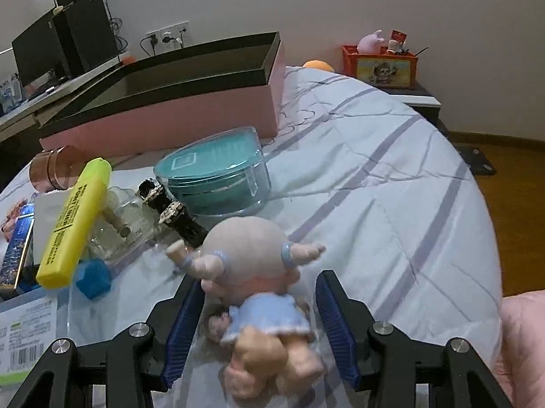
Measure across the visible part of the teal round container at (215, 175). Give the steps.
Real size ≈ 5.8 cm
Edge pixels: (168, 194), (265, 165)
Size in pixels = √((265 − 168)² + (194 − 165)²) = 101 px
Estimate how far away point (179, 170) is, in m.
0.15
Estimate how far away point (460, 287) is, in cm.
9.8
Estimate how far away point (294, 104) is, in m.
0.26
